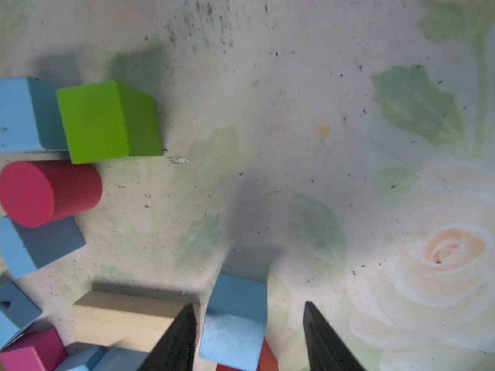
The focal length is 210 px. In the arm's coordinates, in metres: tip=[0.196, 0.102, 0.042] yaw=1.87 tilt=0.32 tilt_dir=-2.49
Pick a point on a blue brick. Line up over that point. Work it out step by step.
Blue brick: pixel (15, 108)
Where the gripper would land: (252, 271)
Offset right in the image ~ -0.104 m
Offset up in the image ~ 0.084 m
Image right, in the arm's axes = (cos(yaw), sin(yaw)) = (cos(1.87), sin(1.87)) = (-0.295, 0.956)
Image up, in the arm's axes = (-sin(yaw), cos(yaw)) = (-0.956, -0.295)
Move = offset right * image right + offset up * image up = -0.104 * (-0.295, 0.956) + 0.084 * (-0.956, -0.295) = (-0.050, -0.124) m
Goal = tip + move = (0.196, 0.102) + (-0.050, -0.124) = (0.146, -0.022) m
Length of the move = sqrt((-0.050)**2 + (-0.124)**2) = 0.134 m
Lined up to begin with (within 0.02 m)? 0.134 >= 0.02, so no
